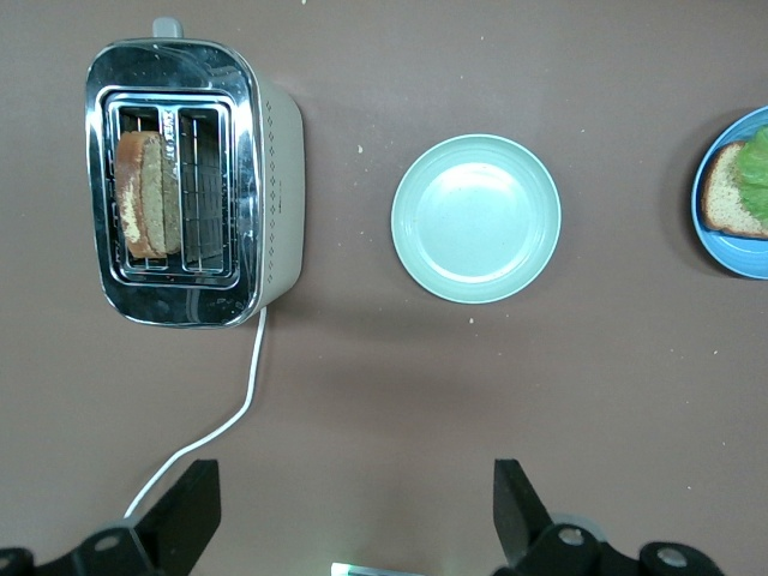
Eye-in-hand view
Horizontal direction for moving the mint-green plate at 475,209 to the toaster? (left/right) left
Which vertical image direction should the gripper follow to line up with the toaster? up
